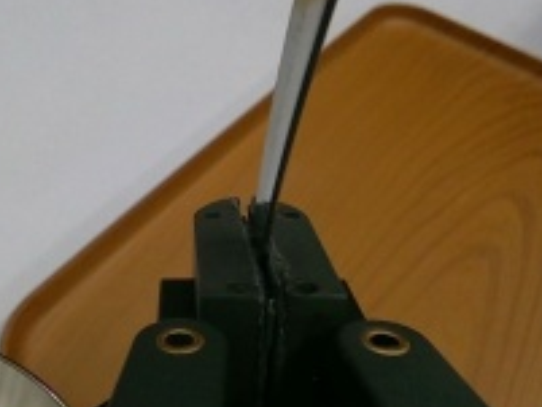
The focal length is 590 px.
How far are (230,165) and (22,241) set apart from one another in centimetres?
11.5

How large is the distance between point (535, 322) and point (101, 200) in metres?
0.215

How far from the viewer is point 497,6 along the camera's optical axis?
1.613 ft

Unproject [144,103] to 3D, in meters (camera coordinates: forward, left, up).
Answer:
(0.344, 0.076, 0.060)

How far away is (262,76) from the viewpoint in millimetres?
380

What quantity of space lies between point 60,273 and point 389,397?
8.23 inches

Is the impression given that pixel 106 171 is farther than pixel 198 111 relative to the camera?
No

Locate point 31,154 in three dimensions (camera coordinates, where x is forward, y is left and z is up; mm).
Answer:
(302, 129, 26)

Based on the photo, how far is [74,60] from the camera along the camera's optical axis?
0.358m

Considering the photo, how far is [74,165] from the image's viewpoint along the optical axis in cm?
30.2

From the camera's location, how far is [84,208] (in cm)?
28.5

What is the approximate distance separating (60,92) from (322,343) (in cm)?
30.0

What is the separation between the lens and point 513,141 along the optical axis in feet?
1.225

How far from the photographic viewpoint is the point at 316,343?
0.082 meters

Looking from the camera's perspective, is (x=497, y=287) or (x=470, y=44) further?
(x=470, y=44)

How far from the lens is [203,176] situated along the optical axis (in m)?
0.309

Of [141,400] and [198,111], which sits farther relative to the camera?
[198,111]
